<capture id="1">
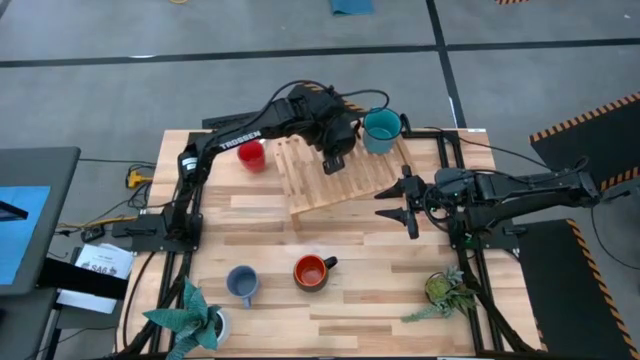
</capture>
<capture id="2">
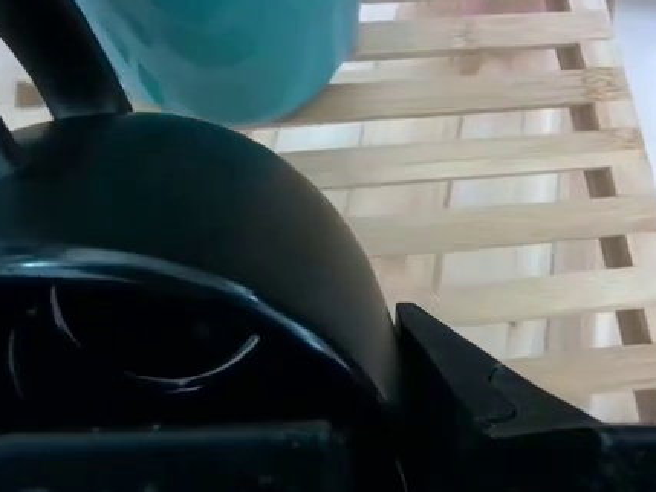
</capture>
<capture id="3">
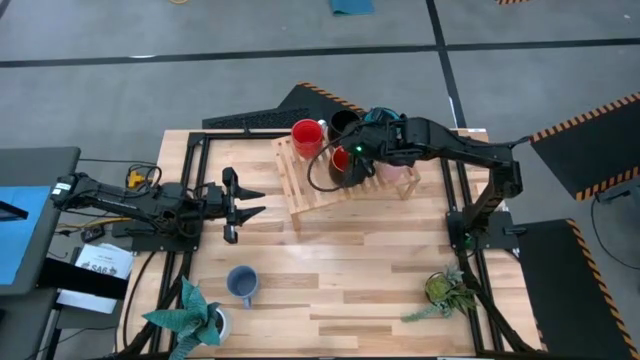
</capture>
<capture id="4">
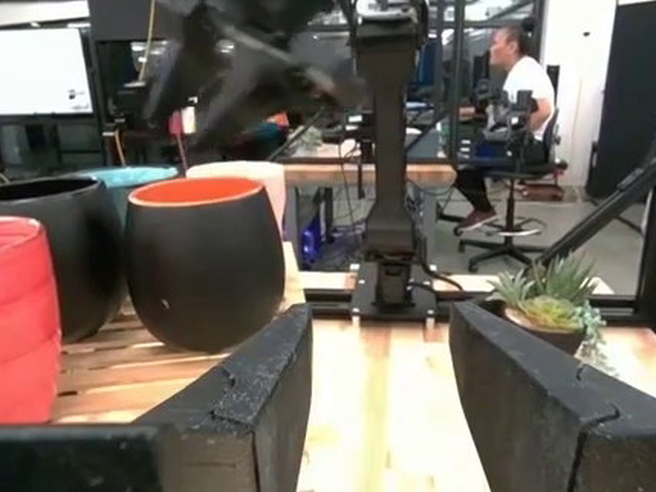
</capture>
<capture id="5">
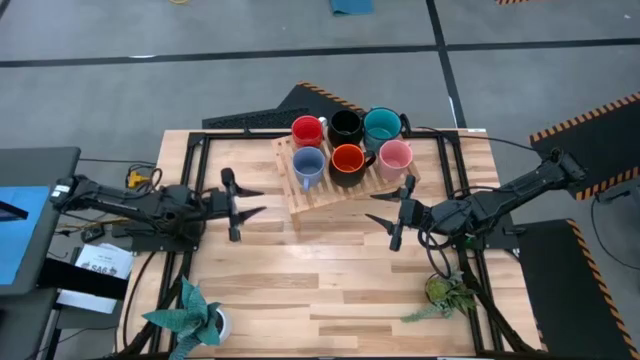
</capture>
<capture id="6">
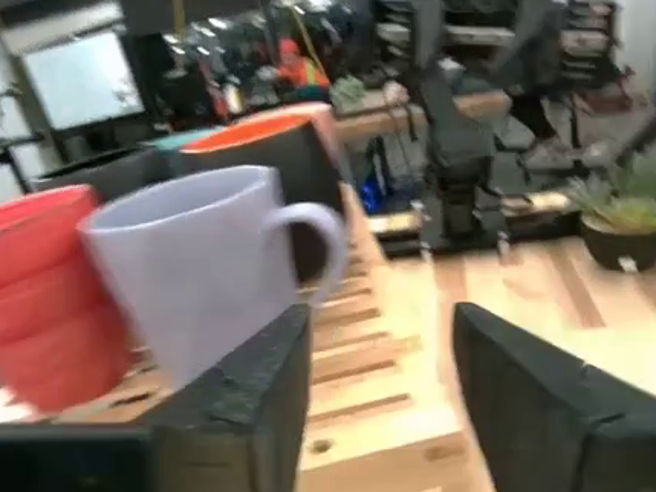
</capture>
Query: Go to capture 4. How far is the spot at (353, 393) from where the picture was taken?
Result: 59.0 cm.
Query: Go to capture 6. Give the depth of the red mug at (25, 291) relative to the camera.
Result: 22.9 cm.
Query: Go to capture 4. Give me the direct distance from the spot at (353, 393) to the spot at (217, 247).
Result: 34.2 cm.
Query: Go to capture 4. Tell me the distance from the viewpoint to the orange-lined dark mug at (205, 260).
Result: 31.3 cm.
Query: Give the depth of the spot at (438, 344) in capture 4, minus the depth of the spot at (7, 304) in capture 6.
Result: 46.6 cm.
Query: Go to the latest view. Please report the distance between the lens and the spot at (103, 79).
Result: 474.3 cm.
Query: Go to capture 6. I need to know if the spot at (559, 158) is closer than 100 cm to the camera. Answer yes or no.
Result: No.
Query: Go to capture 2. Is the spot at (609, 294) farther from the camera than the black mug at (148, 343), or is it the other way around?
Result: The spot at (609, 294).
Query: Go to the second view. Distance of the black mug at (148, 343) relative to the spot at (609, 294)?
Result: 13.5 cm.
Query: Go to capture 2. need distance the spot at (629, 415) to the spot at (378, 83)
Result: 13.2 cm.
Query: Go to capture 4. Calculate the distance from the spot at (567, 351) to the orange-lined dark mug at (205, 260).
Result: 49.6 cm.
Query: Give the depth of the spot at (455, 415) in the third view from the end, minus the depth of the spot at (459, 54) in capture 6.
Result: 12.5 cm.
